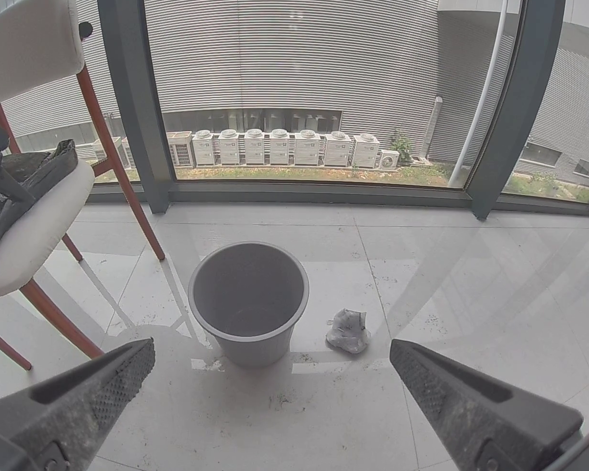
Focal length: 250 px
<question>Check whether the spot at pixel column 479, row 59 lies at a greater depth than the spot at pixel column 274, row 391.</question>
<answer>yes</answer>
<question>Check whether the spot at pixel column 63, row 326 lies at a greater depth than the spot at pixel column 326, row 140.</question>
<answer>no</answer>
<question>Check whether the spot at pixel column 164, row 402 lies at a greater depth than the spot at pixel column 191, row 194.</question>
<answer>no</answer>
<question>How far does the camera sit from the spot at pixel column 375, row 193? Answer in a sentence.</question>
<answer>The spot at pixel column 375, row 193 sits about 99.7 centimeters away.</answer>
